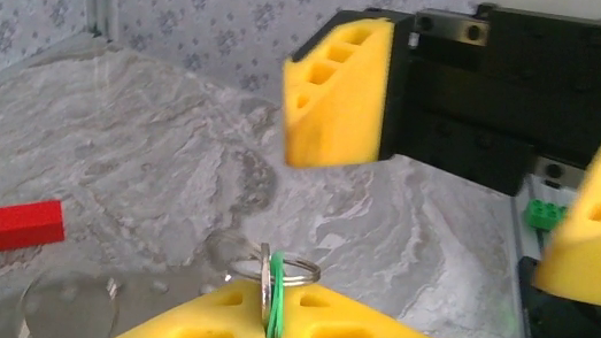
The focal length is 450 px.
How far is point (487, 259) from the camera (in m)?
0.525
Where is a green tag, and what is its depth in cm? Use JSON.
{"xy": [274, 332], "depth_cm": 6.8}
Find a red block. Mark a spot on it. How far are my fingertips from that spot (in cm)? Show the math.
Where the fingertips would meet: at (269, 307), depth ~ 9.3 cm
Red block: at (21, 225), depth ~ 40.8 cm
Ahead = object depth - fingertip depth = 40.8 - 9.3 = 31.5 cm
Right of the fingertips ~ -22.2 cm
Down from the fingertips ~ 4.6 cm
Straight-line distance = sqrt(ahead**2 + right**2 + down**2) = sqrt(31.5**2 + (-22.2)**2 + 4.6**2) = 38.8 cm
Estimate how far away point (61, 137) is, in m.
0.557
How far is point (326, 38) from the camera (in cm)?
16.4
